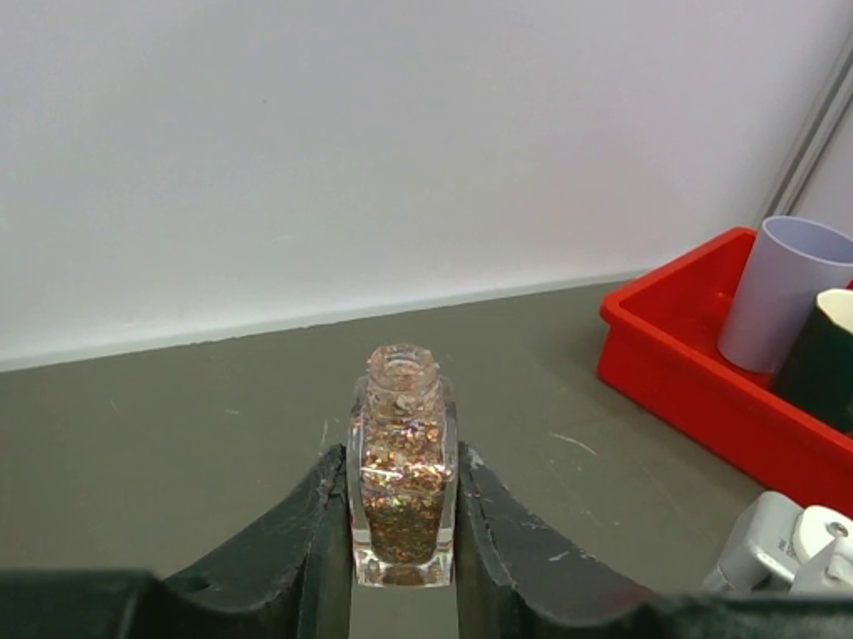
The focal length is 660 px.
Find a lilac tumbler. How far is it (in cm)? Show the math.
Position in the image: (801, 258)
Edge pixels: (751, 368), (822, 226)
Span in pixels = √((822 - 751)² + (368 - 226)²) = 159 px
True span ≈ 14.2 cm
Depth = focal length · true span / span in pixels = 660 · 14.2 / 159 = 58.9 cm
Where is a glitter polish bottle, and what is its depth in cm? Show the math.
Position in the image: (403, 430)
Edge pixels: (403, 345), (403, 584)
Span in pixels = 584 - 345 = 239 px
True span ≈ 4.7 cm
Depth = focal length · true span / span in pixels = 660 · 4.7 / 239 = 13.0 cm
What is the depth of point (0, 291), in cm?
49.7
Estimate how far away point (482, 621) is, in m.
0.081
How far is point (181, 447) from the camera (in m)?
0.462
